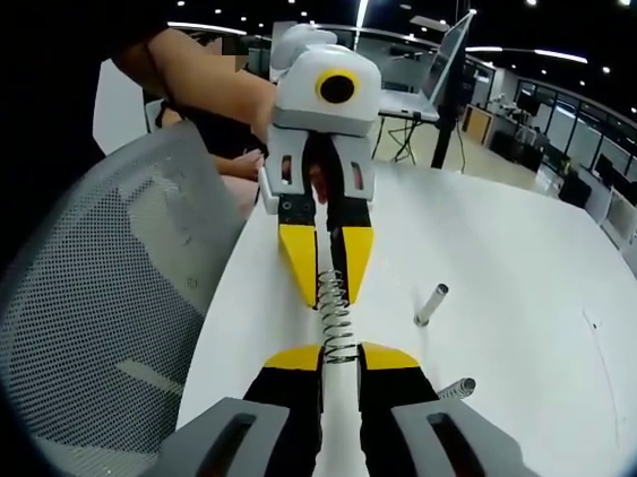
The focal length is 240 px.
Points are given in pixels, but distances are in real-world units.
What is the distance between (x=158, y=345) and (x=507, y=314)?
397 millimetres

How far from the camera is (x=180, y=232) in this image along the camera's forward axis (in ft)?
0.767

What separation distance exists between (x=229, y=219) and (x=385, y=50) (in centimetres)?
587.1

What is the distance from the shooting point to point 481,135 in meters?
3.787

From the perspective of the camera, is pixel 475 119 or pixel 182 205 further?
pixel 475 119

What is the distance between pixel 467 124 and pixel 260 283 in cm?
557.8

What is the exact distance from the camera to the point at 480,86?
12.917 ft

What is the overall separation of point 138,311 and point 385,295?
25.5 centimetres

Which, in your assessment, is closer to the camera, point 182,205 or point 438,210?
point 182,205

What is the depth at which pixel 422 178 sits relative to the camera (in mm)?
499

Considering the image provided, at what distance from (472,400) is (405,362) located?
16.7cm

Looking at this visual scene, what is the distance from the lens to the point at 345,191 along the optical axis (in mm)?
160

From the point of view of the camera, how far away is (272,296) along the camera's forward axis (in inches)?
9.75

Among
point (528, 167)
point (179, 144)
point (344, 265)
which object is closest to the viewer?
point (344, 265)

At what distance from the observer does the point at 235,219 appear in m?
0.328

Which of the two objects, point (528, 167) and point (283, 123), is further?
point (528, 167)

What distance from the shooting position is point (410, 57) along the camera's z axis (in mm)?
3965

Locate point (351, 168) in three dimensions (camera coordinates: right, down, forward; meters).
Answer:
(0.023, -0.050, 0.167)

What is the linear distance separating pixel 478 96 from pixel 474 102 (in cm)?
19.1

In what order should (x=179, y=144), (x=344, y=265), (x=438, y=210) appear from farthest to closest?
(x=438, y=210)
(x=179, y=144)
(x=344, y=265)

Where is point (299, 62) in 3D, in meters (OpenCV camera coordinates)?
(-0.014, -0.109, 0.119)

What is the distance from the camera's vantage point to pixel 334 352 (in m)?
0.117

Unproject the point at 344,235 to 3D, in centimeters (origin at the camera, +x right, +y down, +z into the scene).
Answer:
(1.7, -0.2, 15.2)
